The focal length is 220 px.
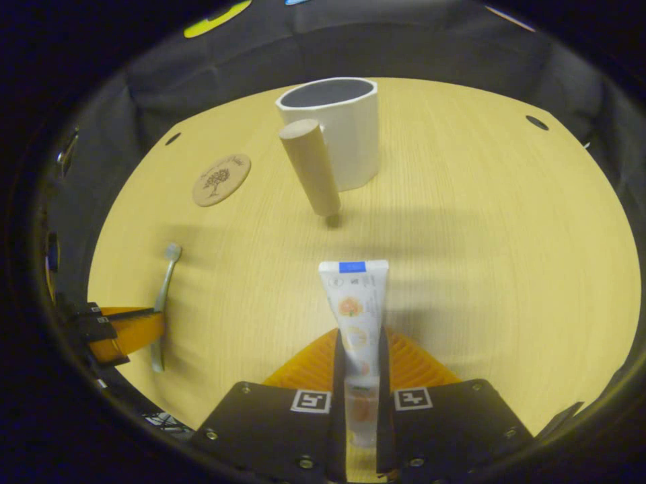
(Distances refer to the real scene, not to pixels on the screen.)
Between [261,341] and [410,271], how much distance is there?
13.2 centimetres

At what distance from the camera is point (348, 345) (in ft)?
0.389

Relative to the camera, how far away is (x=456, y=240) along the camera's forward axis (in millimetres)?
150

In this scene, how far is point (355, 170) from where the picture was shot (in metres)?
0.175

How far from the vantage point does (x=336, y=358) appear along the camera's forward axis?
0.105 meters

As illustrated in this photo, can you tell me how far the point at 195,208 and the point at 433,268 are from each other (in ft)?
0.879

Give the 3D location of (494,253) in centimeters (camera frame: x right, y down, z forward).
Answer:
(14.0, 1.0, 13.7)

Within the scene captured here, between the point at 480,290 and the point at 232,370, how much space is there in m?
0.220

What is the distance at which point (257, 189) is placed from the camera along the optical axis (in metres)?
0.218

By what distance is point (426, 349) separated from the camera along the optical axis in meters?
0.122

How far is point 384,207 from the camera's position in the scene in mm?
178

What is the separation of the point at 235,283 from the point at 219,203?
110 mm

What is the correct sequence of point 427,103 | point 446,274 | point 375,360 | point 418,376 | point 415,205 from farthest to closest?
point 427,103
point 415,205
point 446,274
point 375,360
point 418,376

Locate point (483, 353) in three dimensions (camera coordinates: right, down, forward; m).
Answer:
(0.116, 0.097, 0.106)

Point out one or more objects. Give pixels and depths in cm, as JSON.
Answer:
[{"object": "cup", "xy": [339, 141], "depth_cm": 14.5}, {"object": "toothpaste", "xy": [355, 309], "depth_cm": 12.1}]

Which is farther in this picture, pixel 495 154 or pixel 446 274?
pixel 495 154

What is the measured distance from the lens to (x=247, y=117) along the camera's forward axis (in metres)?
0.321

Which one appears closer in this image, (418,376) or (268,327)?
(418,376)
